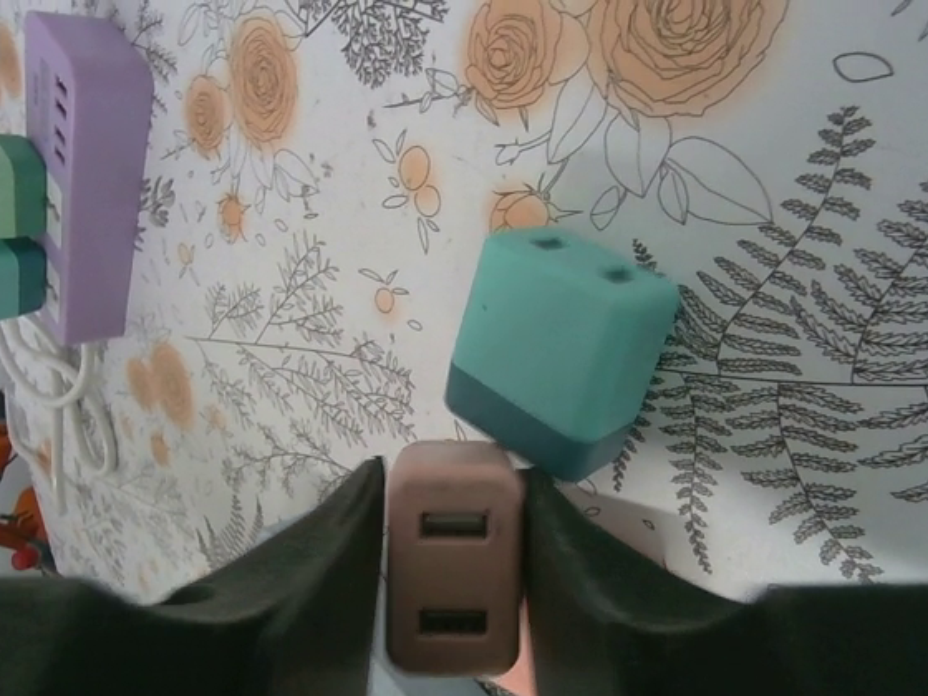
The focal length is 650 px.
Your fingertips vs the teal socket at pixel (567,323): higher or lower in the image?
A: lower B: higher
A
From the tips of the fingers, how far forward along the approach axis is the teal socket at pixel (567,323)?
1.5 centimeters.
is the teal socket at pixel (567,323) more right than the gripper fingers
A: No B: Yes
B
